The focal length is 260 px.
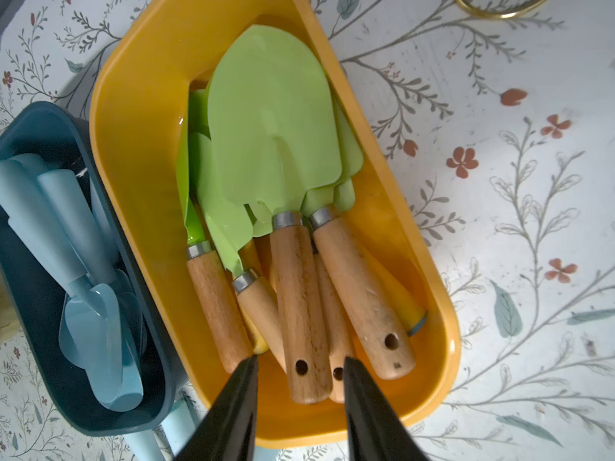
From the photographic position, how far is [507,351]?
0.168 m

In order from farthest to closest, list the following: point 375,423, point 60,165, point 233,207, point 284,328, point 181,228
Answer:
point 60,165
point 181,228
point 233,207
point 284,328
point 375,423

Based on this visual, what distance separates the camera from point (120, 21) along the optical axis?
230mm

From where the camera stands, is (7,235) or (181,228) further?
(7,235)

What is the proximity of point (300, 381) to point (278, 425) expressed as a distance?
0.176 feet

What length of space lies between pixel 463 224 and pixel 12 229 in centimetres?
38.5

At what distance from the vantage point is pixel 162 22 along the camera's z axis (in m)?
0.146

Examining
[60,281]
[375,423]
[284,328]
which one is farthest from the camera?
[60,281]

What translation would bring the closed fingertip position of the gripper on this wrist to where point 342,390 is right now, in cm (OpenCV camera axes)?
(1.9, 2.8, 3.9)

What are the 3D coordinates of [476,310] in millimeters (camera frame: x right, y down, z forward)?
(109, 48, 170)

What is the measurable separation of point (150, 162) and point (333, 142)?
0.147m

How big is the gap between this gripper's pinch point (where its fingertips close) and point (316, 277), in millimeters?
49

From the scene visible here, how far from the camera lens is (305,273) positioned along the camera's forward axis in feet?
0.434

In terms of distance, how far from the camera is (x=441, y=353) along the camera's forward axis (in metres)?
0.116

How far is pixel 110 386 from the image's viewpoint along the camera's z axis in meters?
0.207

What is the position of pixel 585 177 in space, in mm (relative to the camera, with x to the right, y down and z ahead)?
(151, -27, 142)

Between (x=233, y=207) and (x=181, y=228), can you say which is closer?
(x=233, y=207)

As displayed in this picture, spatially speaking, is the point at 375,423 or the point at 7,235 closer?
the point at 375,423

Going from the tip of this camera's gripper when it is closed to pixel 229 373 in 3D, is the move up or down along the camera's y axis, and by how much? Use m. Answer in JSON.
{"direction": "down", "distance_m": 0.042}

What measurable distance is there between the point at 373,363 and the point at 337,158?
9.7 cm

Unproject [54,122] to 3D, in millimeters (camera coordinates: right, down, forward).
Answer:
(-207, -82, 206)

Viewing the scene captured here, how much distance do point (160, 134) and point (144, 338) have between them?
154 millimetres

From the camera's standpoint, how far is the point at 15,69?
28.8 centimetres

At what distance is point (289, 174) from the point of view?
5.38 inches

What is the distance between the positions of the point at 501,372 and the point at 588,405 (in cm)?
4.5

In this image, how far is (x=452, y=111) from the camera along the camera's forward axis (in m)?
0.158

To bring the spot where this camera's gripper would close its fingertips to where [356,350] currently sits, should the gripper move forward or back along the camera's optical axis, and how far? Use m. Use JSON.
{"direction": "forward", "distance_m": 0.042}
